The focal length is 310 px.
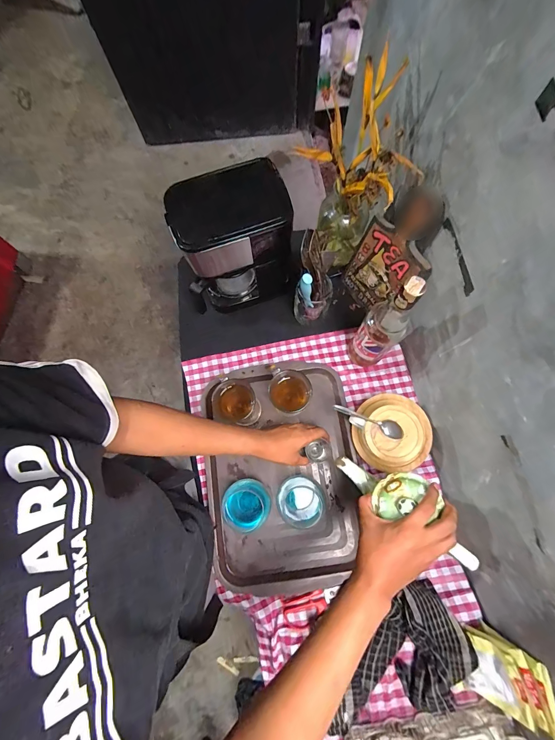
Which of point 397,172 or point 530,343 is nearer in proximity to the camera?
point 530,343

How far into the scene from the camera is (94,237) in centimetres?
159.5

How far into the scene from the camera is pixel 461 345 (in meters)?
0.493

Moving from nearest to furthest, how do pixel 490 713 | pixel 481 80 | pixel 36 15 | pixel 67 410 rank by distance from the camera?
pixel 67 410
pixel 481 80
pixel 490 713
pixel 36 15

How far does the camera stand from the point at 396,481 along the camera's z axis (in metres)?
0.450

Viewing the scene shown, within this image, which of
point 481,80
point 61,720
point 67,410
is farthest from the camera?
point 481,80

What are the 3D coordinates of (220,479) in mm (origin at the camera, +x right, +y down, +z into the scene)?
(-118, 227, 646)

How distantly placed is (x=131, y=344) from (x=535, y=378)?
5.097ft

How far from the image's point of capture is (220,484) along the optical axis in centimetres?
64.3

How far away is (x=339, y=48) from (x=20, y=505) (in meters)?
2.958

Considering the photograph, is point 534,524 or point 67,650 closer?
point 67,650

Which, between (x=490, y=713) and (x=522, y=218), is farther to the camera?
(x=490, y=713)

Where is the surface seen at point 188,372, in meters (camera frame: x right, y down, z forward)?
(-0.202, 0.005, 0.704)

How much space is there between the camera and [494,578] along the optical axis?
1.652 ft

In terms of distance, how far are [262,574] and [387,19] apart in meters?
1.060

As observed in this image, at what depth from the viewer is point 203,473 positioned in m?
0.649

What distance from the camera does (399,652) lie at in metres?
0.538

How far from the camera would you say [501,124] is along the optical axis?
357 mm

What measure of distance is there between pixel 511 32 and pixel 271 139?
6.615 ft

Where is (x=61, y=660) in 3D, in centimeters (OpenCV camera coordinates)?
(-14.6, 19.6, 20.9)

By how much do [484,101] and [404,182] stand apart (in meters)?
0.214

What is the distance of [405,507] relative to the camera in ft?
1.360
